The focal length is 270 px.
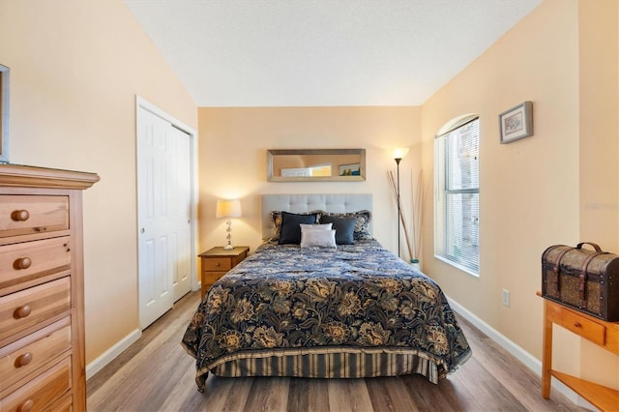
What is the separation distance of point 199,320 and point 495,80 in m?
3.03

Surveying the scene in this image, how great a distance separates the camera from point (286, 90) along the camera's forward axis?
3.45 meters

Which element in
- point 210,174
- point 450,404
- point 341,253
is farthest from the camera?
point 210,174

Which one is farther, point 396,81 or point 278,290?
point 396,81

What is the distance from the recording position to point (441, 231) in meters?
3.41

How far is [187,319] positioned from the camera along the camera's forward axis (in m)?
2.79

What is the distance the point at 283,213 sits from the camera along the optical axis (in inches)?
136

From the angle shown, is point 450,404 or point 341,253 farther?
point 341,253

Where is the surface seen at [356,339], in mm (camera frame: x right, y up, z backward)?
(304, -867, -1722)

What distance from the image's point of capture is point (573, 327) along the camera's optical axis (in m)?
1.41

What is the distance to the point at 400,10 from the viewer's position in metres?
2.28

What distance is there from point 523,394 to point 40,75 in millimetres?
3533

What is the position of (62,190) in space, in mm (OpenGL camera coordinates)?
(-950, 61, -1022)

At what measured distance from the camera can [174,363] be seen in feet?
6.66

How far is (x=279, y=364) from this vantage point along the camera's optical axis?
69.4 inches

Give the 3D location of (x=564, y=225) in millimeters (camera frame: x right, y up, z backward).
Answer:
(1631, -127, -1701)

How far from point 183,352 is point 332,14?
10.4ft

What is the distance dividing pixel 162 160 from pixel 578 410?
12.7 feet

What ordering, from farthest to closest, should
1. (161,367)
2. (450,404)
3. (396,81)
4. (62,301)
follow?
1. (396,81)
2. (161,367)
3. (450,404)
4. (62,301)

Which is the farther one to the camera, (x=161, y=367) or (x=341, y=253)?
(x=341, y=253)

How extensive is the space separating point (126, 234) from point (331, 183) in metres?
2.50

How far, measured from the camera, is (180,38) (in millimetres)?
2682

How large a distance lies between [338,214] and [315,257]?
121 cm
